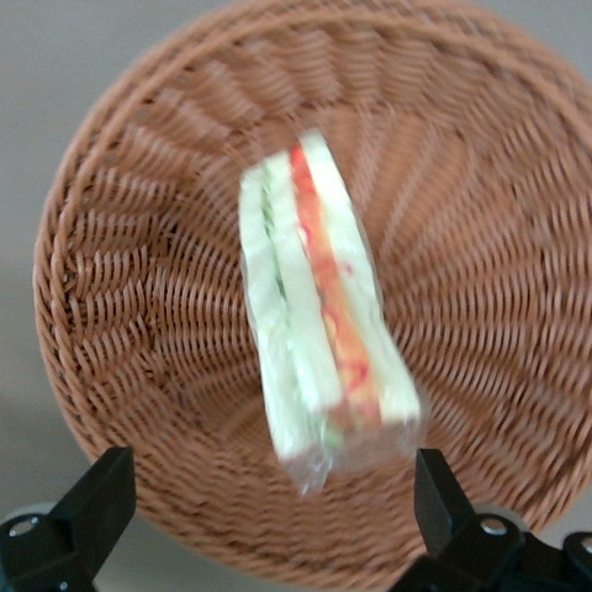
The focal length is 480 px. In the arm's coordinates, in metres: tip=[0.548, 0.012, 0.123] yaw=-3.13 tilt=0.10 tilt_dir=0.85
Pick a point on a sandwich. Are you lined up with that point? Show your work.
Sandwich: at (323, 308)
Where the gripper would land: (278, 455)
Error right in the image ≈ 0.016 m
Error up in the image ≈ 0.047 m
Image right, in the arm's axes = (cos(yaw), sin(yaw)) = (cos(-3.13), sin(-3.13)) = (-1.000, -0.012)
Image up, in the arm's axes = (-sin(yaw), cos(yaw)) = (0.012, -1.000)
Move = error right × image right + error up × image up = 0.016 × (-1.000, -0.012) + 0.047 × (0.012, -1.000) = (-0.015, -0.047) m
Goal = tip + move = (0.548, 0.012) + (-0.015, -0.047) = (0.533, -0.035) m
Length of the move = √((-0.015)² + (-0.047)²) = 0.049 m
Lined up (within 0.02 m)? 0.049 ≥ 0.02, so no
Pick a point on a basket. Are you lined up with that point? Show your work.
Basket: at (127, 222)
Where the gripper would land: (278, 455)
Error right in the image ≈ -0.088 m
Error up in the image ≈ 0.072 m
Image right, in the arm's axes = (cos(yaw), sin(yaw)) = (cos(-3.13), sin(-3.13)) = (-1.000, -0.012)
Image up, in the arm's axes = (-sin(yaw), cos(yaw)) = (0.012, -1.000)
Move = error right × image right + error up × image up = -0.088 × (-1.000, -0.012) + 0.072 × (0.012, -1.000) = (0.089, -0.071) m
Goal = tip + move = (0.548, 0.012) + (0.089, -0.071) = (0.637, -0.059) m
Length of the move = √(0.089² + (-0.071)²) = 0.114 m
Lined up (within 0.02 m)? 0.114 ≥ 0.02, so no
